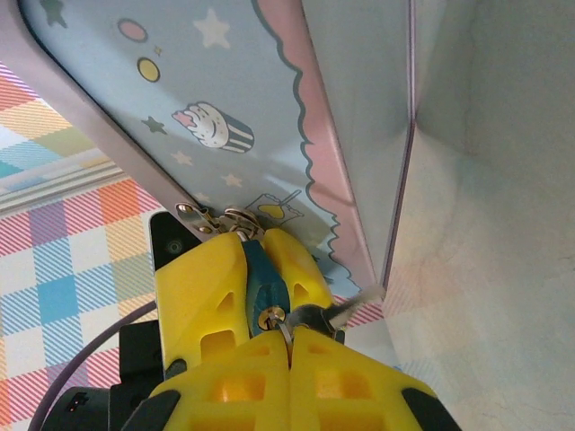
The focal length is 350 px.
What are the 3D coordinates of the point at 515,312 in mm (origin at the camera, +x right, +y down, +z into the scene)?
(117, 48, 176)

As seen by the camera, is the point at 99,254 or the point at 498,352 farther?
the point at 99,254

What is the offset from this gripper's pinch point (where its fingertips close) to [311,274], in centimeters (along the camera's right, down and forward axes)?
(0.7, -1.7, 1.8)

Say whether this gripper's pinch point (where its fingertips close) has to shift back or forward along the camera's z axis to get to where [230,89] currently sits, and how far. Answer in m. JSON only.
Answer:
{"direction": "back", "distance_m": 0.018}

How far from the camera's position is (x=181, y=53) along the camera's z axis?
6.9 cm

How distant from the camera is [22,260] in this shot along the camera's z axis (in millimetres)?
784

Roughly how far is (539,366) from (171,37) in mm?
207

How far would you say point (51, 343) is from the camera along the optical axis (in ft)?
2.419

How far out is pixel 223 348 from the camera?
0.105 m

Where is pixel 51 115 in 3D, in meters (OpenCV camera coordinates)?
(-0.397, -0.174, 0.599)

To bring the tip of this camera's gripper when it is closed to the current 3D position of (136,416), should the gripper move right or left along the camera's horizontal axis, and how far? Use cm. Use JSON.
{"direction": "left", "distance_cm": 2.5}

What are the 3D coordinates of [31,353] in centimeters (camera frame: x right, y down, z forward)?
(-53.1, 28.9, 73.8)

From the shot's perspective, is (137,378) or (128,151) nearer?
(128,151)

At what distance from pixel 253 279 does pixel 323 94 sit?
0.172 ft

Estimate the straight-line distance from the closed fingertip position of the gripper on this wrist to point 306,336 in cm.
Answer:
1.1

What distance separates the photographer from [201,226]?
0.131 metres

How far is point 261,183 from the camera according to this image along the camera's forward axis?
103 mm

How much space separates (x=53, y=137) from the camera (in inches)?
25.92

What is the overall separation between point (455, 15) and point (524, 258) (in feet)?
0.362

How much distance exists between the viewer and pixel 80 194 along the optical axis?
80.2cm

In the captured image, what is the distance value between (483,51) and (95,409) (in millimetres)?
261

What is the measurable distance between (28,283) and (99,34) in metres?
0.897

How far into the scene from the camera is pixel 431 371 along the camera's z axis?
1.260ft

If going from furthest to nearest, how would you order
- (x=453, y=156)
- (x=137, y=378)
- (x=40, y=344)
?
1. (x=40, y=344)
2. (x=453, y=156)
3. (x=137, y=378)

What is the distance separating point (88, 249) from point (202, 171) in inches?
30.99

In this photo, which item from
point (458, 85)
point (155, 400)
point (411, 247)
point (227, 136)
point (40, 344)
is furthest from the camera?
point (40, 344)

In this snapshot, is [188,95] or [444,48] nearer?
[188,95]
